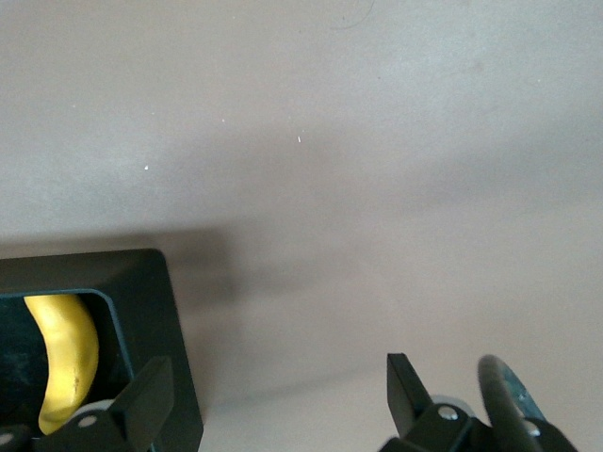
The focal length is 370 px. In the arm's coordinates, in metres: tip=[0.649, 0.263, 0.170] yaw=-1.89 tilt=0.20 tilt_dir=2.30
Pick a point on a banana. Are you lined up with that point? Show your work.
Banana: at (61, 315)
Going straight down, the gripper lands at: (309, 239)
Error right in the picture ≈ -0.217 m
Error up in the picture ≈ -0.061 m
Picture right, in the arm's axes = (cos(yaw), sin(yaw)) = (cos(-1.89), sin(-1.89)) = (-0.314, -0.949)
Picture up, in the arm's axes = (-sin(yaw), cos(yaw)) = (0.949, -0.314)
Move = error right × picture right + error up × picture up = -0.217 × (-0.314, -0.949) + (-0.061) × (0.949, -0.314) = (0.010, 0.225) m
Target = tip + move = (0.649, 0.263) + (0.010, 0.225) = (0.659, 0.488) m
Length of the move = √(0.010² + 0.225²) = 0.225 m
Lined up (within 0.02 m)? 0.225 ≥ 0.02, so no
